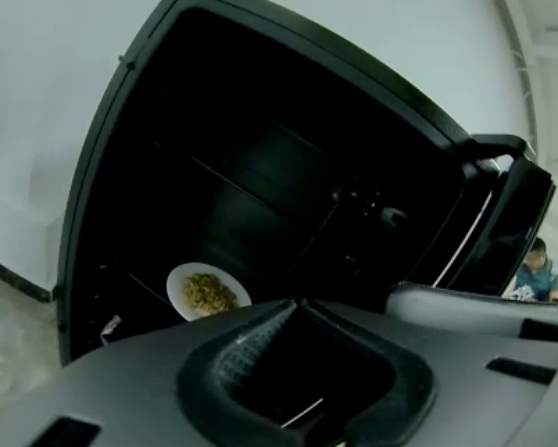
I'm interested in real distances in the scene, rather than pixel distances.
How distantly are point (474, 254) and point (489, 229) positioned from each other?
0.079ft

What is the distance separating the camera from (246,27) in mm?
136

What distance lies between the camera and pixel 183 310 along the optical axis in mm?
299

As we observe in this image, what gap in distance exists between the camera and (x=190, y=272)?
0.374 metres

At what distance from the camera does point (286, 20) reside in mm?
131

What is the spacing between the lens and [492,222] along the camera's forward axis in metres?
0.120

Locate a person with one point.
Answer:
(535, 270)

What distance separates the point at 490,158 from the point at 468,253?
90mm

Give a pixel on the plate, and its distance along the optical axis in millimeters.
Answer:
(207, 293), 354 millimeters

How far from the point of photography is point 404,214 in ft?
0.691

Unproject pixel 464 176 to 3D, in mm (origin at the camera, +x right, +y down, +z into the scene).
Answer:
(170, -39, 147)

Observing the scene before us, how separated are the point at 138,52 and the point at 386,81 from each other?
233 mm

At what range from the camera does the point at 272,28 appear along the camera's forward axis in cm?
13.4

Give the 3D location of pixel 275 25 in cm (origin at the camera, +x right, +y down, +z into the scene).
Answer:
(-0.7, -16.6, 13.3)

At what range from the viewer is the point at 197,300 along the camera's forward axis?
1.086ft
